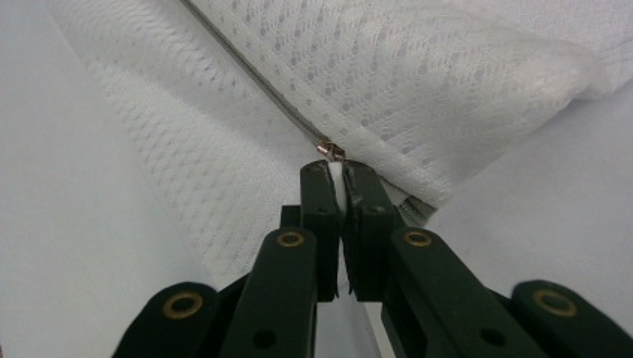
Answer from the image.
which one closer to camera, the point at (129, 197) or the point at (326, 35)?
=> The point at (326, 35)
which one closer to camera, the point at (106, 36) or the point at (497, 276)?
=> The point at (497, 276)
which one closer to camera, the point at (354, 276) or the point at (118, 20)?
=> The point at (354, 276)
distance the point at (497, 276) and the point at (326, 35)
=> 9.8 cm
Can you measure the point at (106, 36) to the point at (354, 276)?
=> 18.2 cm
What's the depth of the point at (55, 154) in this frame?
=> 15.6 cm
